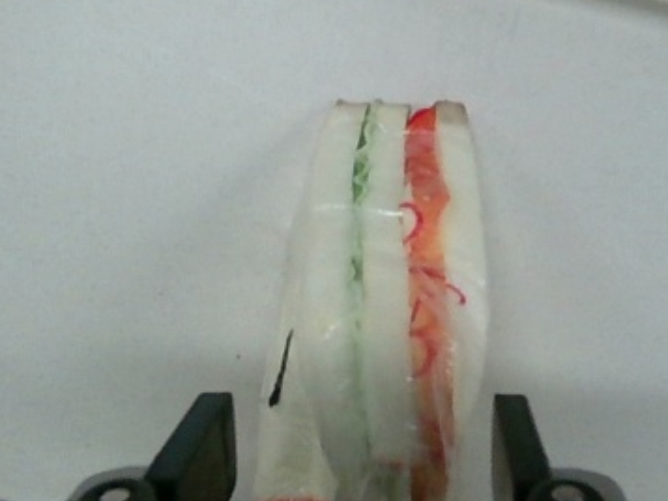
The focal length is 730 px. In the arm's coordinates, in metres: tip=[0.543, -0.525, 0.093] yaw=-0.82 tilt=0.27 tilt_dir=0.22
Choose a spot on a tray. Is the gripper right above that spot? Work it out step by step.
Tray: pixel (43, 109)
Spot straight below the gripper: (364, 416)
Gap right in the image: about -0.100 m
Gap up in the image: about 0.086 m
Image right, in the arm's axes = (cos(yaw), sin(yaw)) = (cos(-0.82), sin(-0.82)) = (0.682, -0.731)
Image up, in the arm's axes = (-sin(yaw), cos(yaw)) = (0.731, 0.682)
Move = gap right * image right + gap up * image up = -0.100 * (0.682, -0.731) + 0.086 * (0.731, 0.682) = (-0.005, 0.132) m
Goal = tip + move = (0.543, -0.525) + (-0.005, 0.132) = (0.538, -0.393) m
Distance to move = sqrt((-0.005)^2 + 0.132^2) = 0.132 m
Lined up (within 0.02 m)? 0.132 >= 0.02, so no
